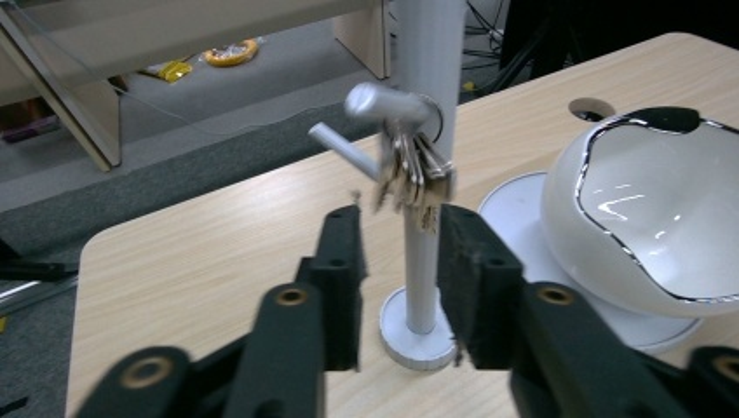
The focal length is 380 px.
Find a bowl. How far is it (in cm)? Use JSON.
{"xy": [640, 197], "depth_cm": 27.6}
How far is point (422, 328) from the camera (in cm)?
25.0
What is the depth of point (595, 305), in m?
0.26
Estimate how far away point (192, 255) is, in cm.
32.9
